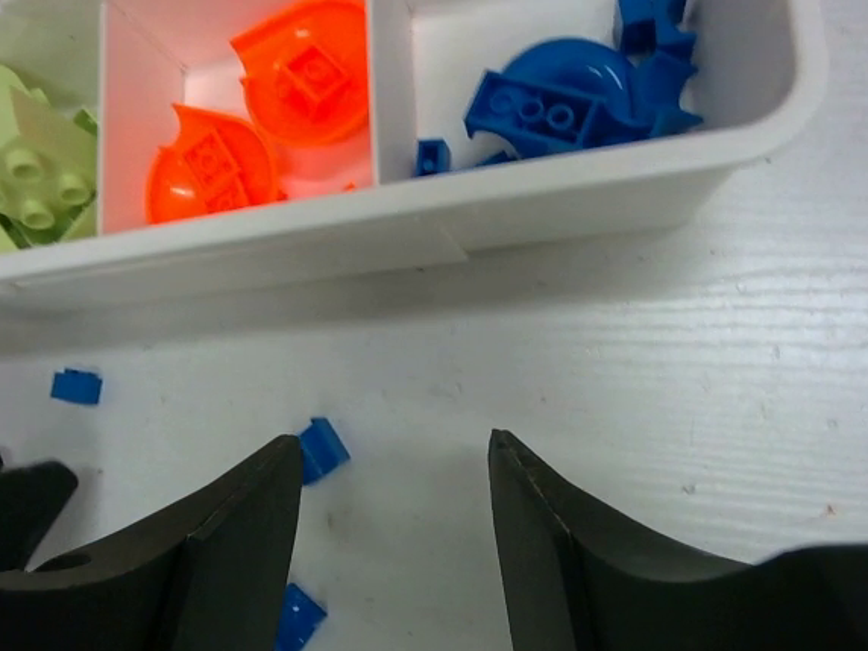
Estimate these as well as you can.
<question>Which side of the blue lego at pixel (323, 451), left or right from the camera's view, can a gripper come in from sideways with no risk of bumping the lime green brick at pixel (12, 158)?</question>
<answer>right</answer>
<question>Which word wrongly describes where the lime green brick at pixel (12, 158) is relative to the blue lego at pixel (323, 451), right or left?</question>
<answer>right</answer>
